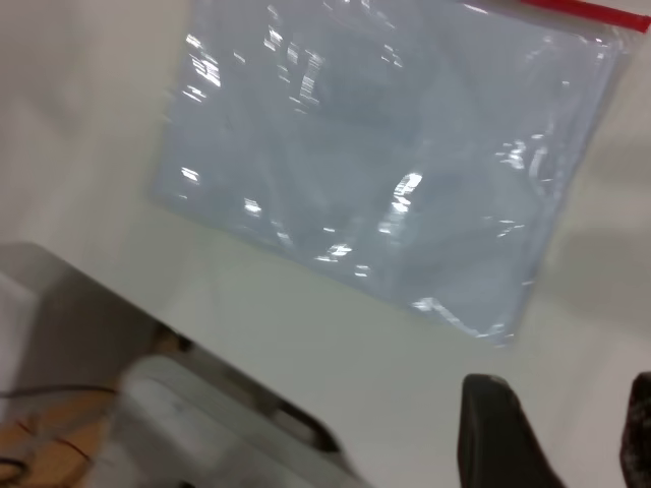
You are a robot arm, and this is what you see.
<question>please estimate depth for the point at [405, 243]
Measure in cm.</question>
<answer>45.6</answer>
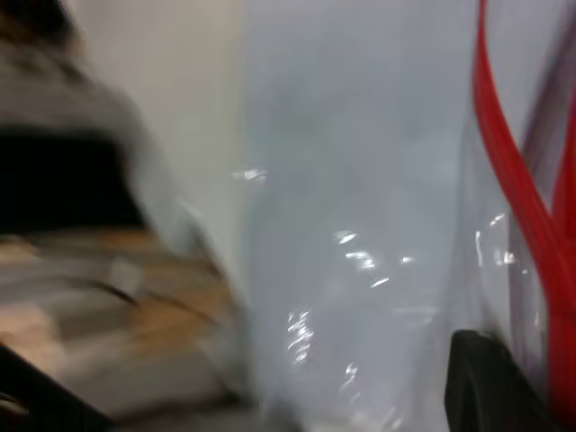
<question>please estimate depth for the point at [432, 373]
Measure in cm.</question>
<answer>21.8</answer>
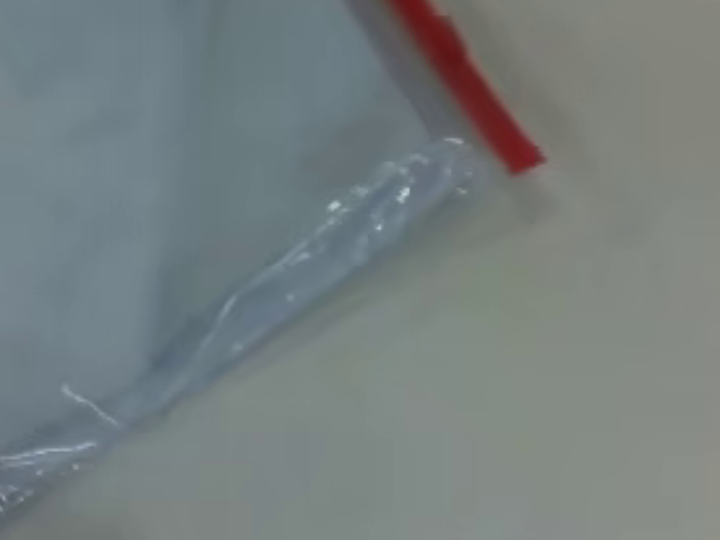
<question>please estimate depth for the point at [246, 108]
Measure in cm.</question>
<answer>45.1</answer>
